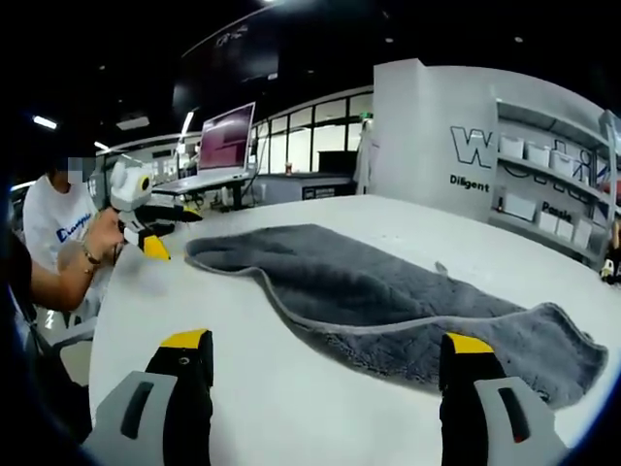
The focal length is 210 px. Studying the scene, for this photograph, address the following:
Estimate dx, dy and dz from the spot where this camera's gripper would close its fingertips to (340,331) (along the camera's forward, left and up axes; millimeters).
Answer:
(49, -6, -27)

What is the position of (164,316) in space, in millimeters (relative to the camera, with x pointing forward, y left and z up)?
(185, 192, -92)

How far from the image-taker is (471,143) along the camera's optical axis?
1753mm

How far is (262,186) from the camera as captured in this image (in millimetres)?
2638

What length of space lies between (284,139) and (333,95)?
203.0 centimetres

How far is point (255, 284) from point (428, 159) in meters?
2.621

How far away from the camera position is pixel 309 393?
13.0 centimetres

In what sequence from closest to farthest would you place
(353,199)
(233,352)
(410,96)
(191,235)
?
1. (233,352)
2. (191,235)
3. (353,199)
4. (410,96)

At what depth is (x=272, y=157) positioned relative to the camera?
5.510m

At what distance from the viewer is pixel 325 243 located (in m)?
0.412

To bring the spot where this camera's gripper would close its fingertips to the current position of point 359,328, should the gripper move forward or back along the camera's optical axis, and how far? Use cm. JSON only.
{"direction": "forward", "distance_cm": 5.1}

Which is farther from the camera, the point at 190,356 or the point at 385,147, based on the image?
the point at 385,147

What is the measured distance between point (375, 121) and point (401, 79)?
2.546 feet

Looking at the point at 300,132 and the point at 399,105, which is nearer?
the point at 399,105

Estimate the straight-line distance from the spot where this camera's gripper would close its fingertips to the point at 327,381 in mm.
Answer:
62

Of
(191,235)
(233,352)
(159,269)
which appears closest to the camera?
(233,352)

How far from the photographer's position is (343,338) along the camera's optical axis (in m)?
0.175

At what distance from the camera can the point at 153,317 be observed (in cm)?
17.9

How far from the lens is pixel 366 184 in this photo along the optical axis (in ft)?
8.367

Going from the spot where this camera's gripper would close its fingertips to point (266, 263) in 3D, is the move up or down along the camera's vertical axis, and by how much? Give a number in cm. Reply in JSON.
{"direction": "up", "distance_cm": 2.5}

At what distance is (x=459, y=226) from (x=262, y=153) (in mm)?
6300

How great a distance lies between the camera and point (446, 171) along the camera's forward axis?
208.3cm

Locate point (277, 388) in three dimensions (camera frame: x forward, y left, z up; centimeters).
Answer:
(13.2, 3.5, -11.8)

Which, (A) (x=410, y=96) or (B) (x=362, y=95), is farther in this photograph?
(B) (x=362, y=95)

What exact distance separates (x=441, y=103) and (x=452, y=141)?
1.713 feet

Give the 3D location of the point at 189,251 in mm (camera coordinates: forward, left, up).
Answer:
(332, 249, -18)

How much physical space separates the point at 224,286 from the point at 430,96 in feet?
9.515
